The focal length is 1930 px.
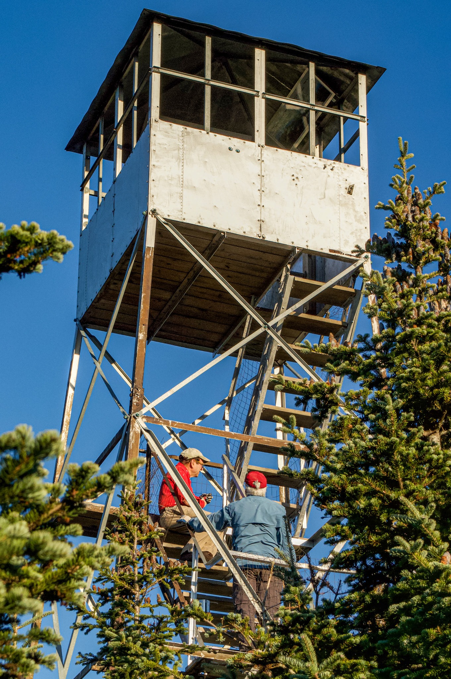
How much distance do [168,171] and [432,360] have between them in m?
9.59

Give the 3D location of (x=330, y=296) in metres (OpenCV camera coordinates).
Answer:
(1.56, -0.63, 28.48)

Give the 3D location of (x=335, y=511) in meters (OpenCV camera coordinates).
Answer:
(0.93, 1.47, 16.41)

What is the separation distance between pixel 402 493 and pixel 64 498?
6.16m

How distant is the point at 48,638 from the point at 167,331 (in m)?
22.1

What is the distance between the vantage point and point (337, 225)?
27.7m

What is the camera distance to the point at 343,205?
92.4 ft

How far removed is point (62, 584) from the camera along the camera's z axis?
10.1m

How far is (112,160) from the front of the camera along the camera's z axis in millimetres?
33746

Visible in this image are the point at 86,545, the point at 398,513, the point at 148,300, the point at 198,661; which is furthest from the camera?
the point at 148,300

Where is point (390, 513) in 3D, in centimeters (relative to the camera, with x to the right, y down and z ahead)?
(136, 143, 1587)

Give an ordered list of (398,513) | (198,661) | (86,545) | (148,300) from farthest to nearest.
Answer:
1. (148,300)
2. (198,661)
3. (398,513)
4. (86,545)

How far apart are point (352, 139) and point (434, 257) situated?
10540mm

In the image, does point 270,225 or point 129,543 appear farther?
point 270,225

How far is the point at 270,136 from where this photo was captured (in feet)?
109

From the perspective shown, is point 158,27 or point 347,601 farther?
point 158,27

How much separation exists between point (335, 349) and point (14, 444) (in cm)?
972

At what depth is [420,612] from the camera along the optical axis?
44.5 feet

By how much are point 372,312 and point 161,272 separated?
411 inches

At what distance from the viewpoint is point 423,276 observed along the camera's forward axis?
1947 cm

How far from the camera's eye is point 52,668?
34.7ft

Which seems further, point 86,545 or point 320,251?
point 320,251

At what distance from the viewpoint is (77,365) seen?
30476 millimetres
